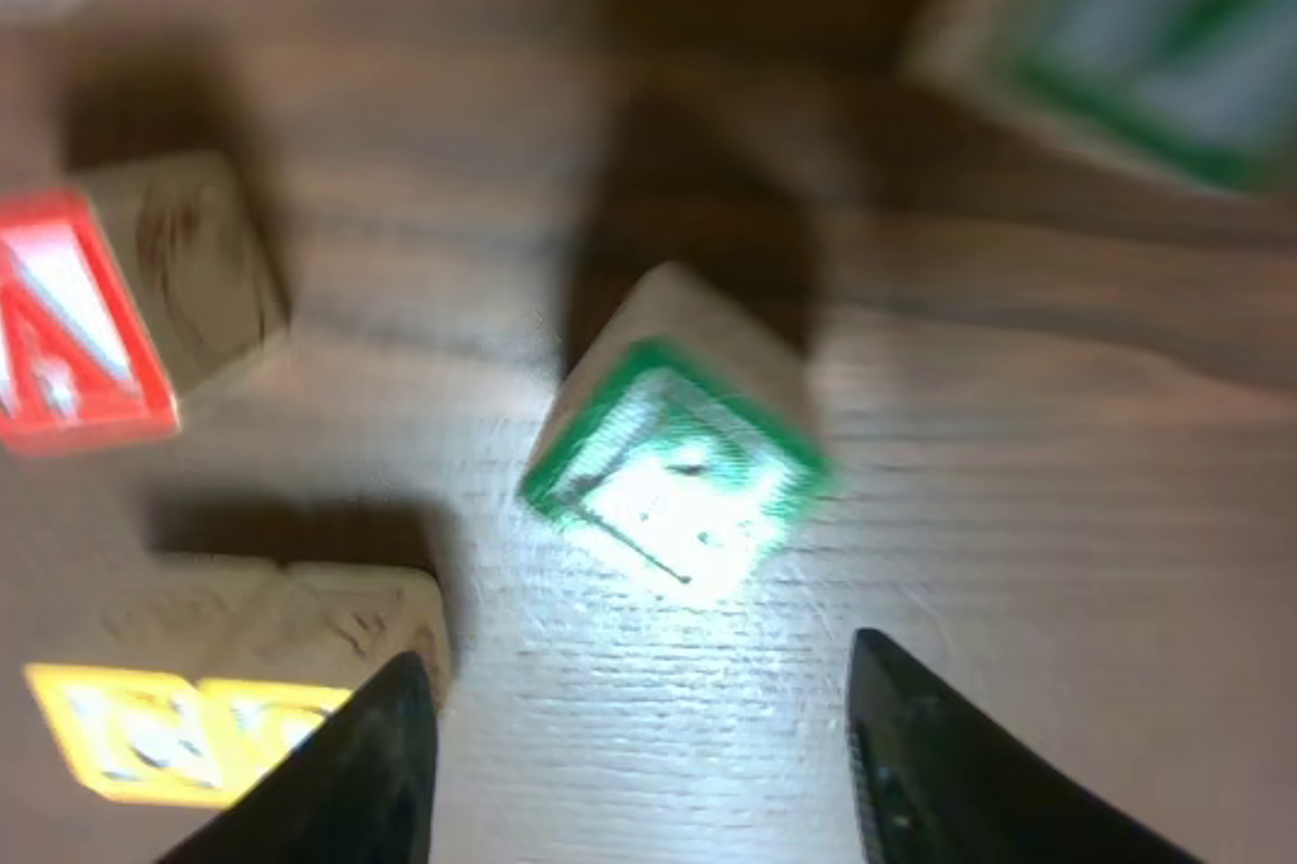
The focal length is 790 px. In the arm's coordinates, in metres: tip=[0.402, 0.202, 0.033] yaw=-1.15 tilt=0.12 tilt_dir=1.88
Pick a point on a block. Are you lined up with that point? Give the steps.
Block: at (93, 291)
Spot straight below the gripper: (654, 523)
Offset right in the image ≈ -0.066 m
Offset up in the image ≈ 0.046 m
Image right, in the arm's axes = (cos(yaw), sin(yaw)) = (cos(-1.15), sin(-1.15)) = (0.408, -0.913)
Image up, in the arm's axes = (-sin(yaw), cos(yaw)) = (0.913, 0.408)
Move = offset right * image right + offset up * image up = -0.066 * (0.408, -0.913) + 0.046 * (0.913, 0.408) = (0.015, 0.079) m
New position = tip + move = (0.402, 0.202) + (0.015, 0.079) = (0.417, 0.281) m
Distance to move = sqrt(0.015^2 + 0.079^2) = 0.080 m
Lined up (within 0.02 m)? 0.080 >= 0.02, so no
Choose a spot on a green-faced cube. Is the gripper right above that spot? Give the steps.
Green-faced cube: at (1179, 85)
Spot straight below the gripper: (654, 523)
Offset right in the image ≈ 0.050 m
Offset up in the image ≈ 0.070 m
Image right, in the arm's axes = (cos(yaw), sin(yaw)) = (cos(-1.15), sin(-1.15)) = (0.408, -0.913)
Image up, in the arm's axes = (-sin(yaw), cos(yaw)) = (0.913, 0.408)
Move = offset right * image right + offset up * image up = 0.050 * (0.408, -0.913) + 0.070 * (0.913, 0.408) = (0.084, -0.017) m
New position = tip + move = (0.402, 0.202) + (0.084, -0.017) = (0.486, 0.185) m
Distance to move = sqrt(0.084^2 + (-0.017)^2) = 0.086 m
Lined up (within 0.02 m)? 0.086 >= 0.02, so no
